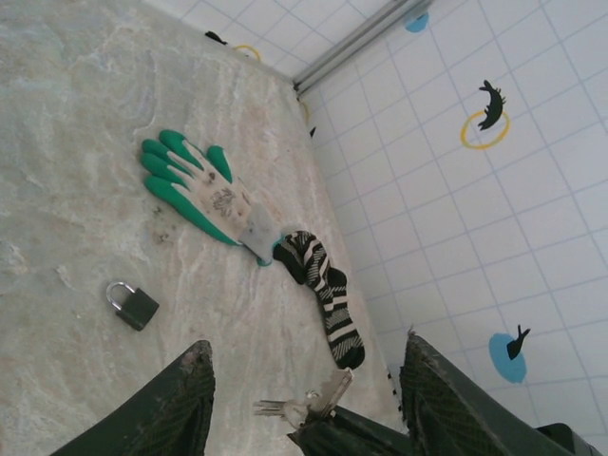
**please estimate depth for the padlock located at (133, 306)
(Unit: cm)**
35.2 centimetres

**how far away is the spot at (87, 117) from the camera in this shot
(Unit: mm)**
401 millimetres

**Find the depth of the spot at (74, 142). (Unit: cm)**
37.9 centimetres

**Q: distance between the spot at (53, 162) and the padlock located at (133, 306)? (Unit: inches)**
6.2 inches

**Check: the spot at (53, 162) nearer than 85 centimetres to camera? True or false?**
True

